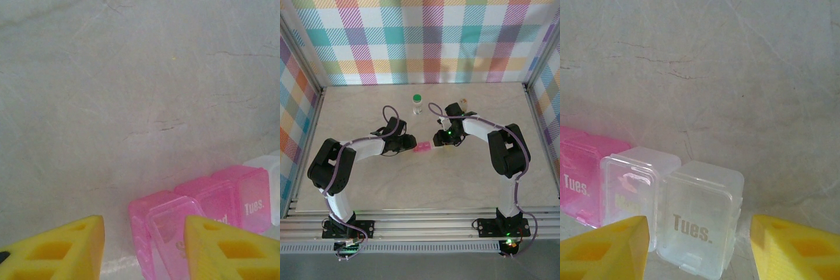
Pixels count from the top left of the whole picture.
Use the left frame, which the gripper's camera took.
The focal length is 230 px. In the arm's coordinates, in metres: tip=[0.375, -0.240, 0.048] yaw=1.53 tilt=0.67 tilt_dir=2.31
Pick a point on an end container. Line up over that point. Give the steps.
End container: pixel (163, 233)
Spot straight below the gripper: (118, 210)
Offset right in the picture ~ 0.012 m
Offset up in the picture ~ -0.007 m
Picture right, in the arm's axes = (cos(yaw), sin(yaw)) = (cos(1.53), sin(1.53)) = (0.041, 0.999)
Picture up, in the arm's axes = (-sin(yaw), cos(yaw)) = (-0.999, 0.041)
Move = offset right * picture right + offset up * picture up = 0.012 * (0.041, 0.999) + (-0.007) * (-0.999, 0.041) = (0.007, 0.012) m
New position = tip + move = (0.375, -0.240) + (0.007, 0.012) = (0.382, -0.228) m
Length of the move = sqrt(0.007**2 + 0.012**2) = 0.014 m
Lined up to begin with (within 0.02 m)? 0.014 < 0.02, so yes
